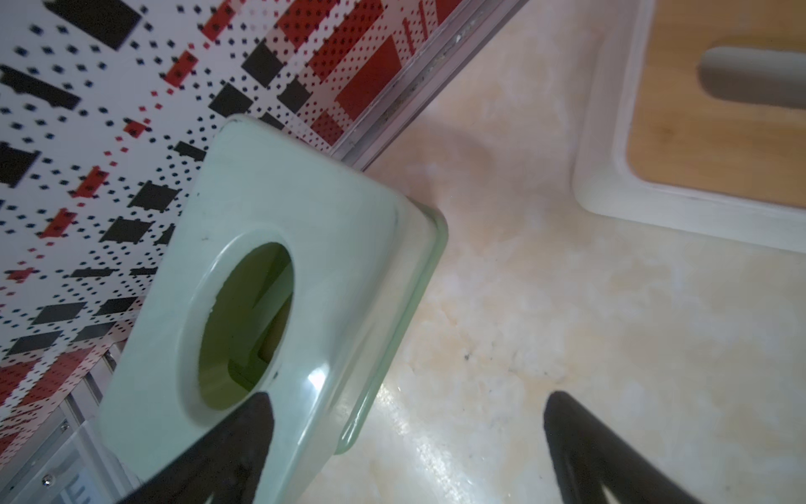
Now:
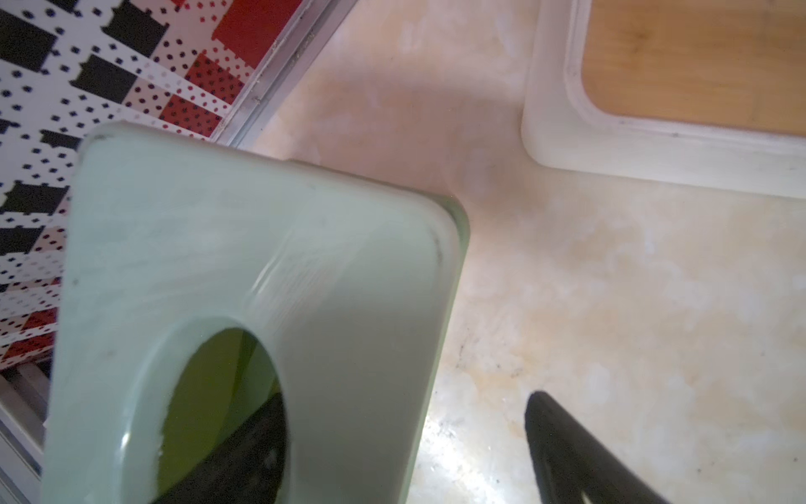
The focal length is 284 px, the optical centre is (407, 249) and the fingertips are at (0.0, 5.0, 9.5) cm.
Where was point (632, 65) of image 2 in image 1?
[662, 149]
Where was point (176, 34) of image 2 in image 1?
[315, 98]
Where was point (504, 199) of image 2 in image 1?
[557, 235]
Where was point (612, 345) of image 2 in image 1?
[646, 364]
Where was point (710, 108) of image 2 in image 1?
[719, 182]
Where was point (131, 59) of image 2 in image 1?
[285, 115]
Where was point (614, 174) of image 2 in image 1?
[647, 223]
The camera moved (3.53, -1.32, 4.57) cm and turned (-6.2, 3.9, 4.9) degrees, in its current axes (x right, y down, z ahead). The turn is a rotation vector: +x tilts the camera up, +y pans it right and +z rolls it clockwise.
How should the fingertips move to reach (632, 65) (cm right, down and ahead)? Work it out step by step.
Same point in image 1: (662, 149)
Lens distortion: small
Without the rotation = (662, 149) rotated by (6.2, -3.9, -4.9) degrees = (630, 99)
Parallax in y = 99 − 65 = 34 px
Pixels from centre = 99 − 249 = -150 px
Depth = (focal length × move down − pixels from centre × move ahead) ÷ parallax = (284 × (-1.32) − (-150) × 4.57) ÷ 34 = (-374.88 − (-685.5)) ÷ 34 = 310.62 ÷ 34 = 9.1 cm
Right of the camera ≈ 7.3 cm
Down from the camera ≈ -5.6 cm
From the fingertips = (right, down, depth) − fingertips = (7.3, -5.6, 9.1) − (0.0, 5.0, 9.5) = (7.3, -10.6, -0.4) cm
Would closing now pinch that exact spot? no
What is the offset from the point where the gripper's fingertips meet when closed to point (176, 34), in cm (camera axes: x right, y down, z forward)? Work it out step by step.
Same point in image 1: (315, 98)
Lens distortion: small
Without the rotation = (315, 98) rotated by (6.2, -3.9, -4.9) degrees = (271, 61)
Parallax in x = 271 − 176 = 95 px
Pixels from centre = 271 − 407 = -136 px
Depth = (focal length × move right − pixels from centre × move ahead) ÷ parallax = (284 × 3.53 − (-136) × 4.57) ÷ 95 = (1002.52 − (-621.52)) ÷ 95 = 1624.04 ÷ 95 = 17.1 cm
Right of the camera ≈ -14.0 cm
Down from the camera ≈ -12.2 cm
From the fingertips = (right, down, depth) − fingertips = (-14.0, -12.2, 17.1) − (0.0, 5.0, 9.5) = (-14.0, -17.2, 7.6) cm
Would closing now pinch that exact spot? no
